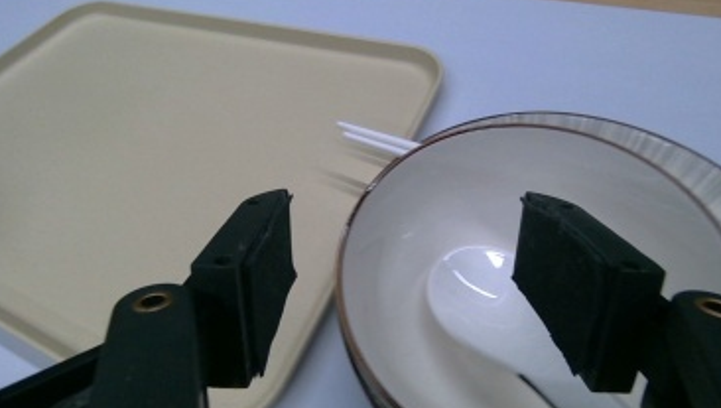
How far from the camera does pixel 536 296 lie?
10.0 centimetres

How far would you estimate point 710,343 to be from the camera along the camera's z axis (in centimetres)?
6.0

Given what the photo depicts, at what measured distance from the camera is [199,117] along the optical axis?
350 mm

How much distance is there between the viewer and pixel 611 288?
7.5 cm

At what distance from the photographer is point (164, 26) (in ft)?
1.451

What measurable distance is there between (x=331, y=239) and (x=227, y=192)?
8.6 centimetres

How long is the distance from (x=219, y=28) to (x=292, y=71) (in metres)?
0.107

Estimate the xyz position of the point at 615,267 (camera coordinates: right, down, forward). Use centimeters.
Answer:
(4.4, 1.1, 7.3)

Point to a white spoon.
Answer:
(483, 296)

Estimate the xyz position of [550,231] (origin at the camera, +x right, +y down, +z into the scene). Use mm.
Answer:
(41, 6, 90)

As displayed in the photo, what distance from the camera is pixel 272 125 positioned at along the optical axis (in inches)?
13.26

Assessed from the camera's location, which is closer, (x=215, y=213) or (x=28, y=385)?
(x=28, y=385)

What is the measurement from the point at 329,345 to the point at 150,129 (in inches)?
9.21

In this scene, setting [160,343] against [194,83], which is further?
[194,83]

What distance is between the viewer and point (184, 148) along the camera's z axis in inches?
12.96

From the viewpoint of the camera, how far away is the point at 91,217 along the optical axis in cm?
29.5

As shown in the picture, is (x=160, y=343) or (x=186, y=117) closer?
(x=160, y=343)

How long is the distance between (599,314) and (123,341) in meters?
0.079
